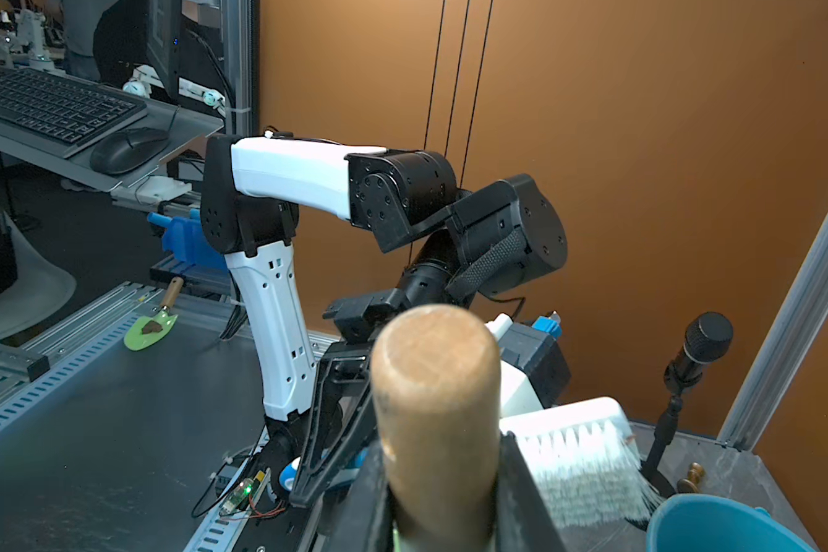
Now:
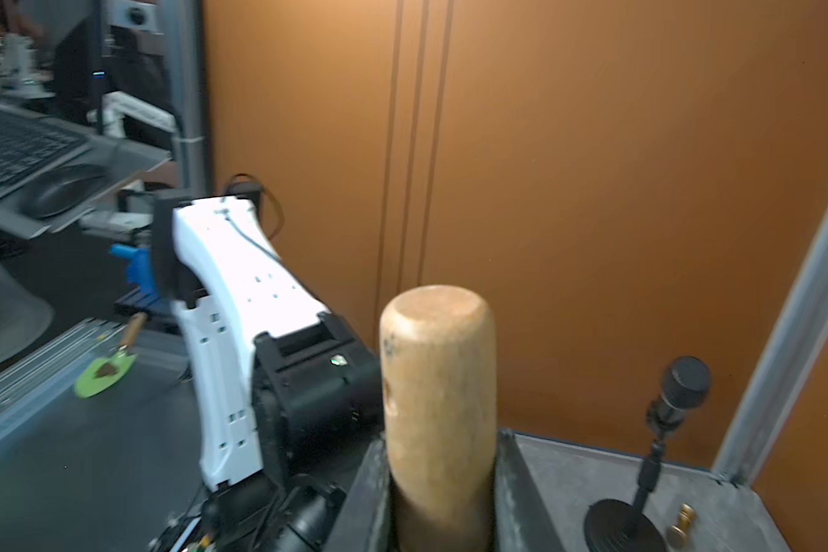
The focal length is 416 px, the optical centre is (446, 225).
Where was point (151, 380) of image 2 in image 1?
[192, 338]
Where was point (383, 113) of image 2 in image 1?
[423, 90]
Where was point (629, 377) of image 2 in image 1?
[643, 347]
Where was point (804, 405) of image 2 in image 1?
[806, 374]
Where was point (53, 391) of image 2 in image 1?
[103, 344]
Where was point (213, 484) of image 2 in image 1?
[283, 415]
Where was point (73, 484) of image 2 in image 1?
[133, 425]
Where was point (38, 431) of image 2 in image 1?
[94, 379]
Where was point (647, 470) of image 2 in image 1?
[664, 424]
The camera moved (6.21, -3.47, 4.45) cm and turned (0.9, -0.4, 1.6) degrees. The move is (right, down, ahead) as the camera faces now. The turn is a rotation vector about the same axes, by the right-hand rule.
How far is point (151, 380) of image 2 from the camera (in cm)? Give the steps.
Same point in image 1: (192, 338)
Lens distortion: small, but non-square pixels can throw off triangulation
Depth by eye ≈ 76.5 cm
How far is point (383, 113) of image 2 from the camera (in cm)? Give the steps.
Same point in image 1: (423, 90)
Lens distortion: small, but non-square pixels can throw off triangulation
Depth by eye ≈ 65.8 cm
